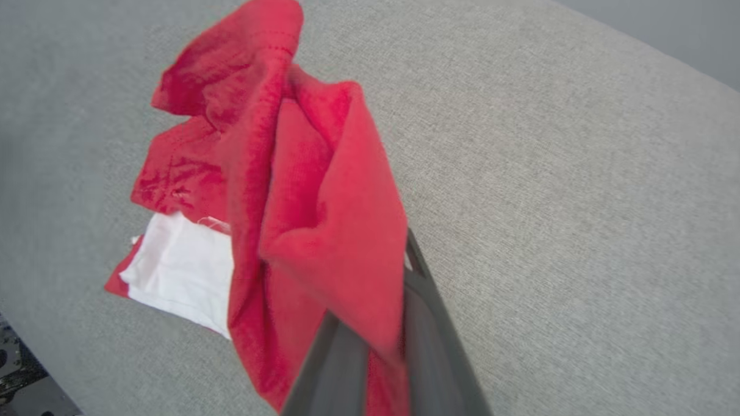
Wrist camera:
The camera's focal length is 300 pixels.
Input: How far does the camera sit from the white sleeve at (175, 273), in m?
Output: 0.173
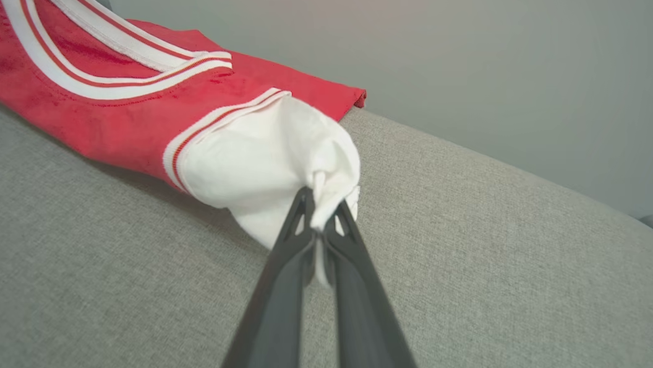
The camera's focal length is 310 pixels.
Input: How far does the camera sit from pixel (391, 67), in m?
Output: 0.497
